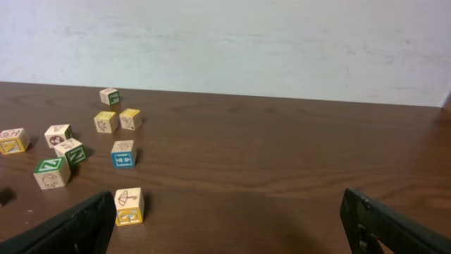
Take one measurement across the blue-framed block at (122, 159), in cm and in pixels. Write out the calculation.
Physical size ~ 3.2 cm
Edge pixels: (113, 159), (134, 159)
Size in pixels = 134 - 113 = 21 px
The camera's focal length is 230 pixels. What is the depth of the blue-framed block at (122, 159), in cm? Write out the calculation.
Depth = focal length * physical size / size in pixels = 230 * 3.2 / 21 = 35.0 cm
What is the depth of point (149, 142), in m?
0.414
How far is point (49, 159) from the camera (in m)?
0.319
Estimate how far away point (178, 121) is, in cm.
48.8
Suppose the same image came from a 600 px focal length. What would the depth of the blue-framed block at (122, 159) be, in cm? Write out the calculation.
Depth = focal length * physical size / size in pixels = 600 * 3.2 / 21 = 91.4 cm
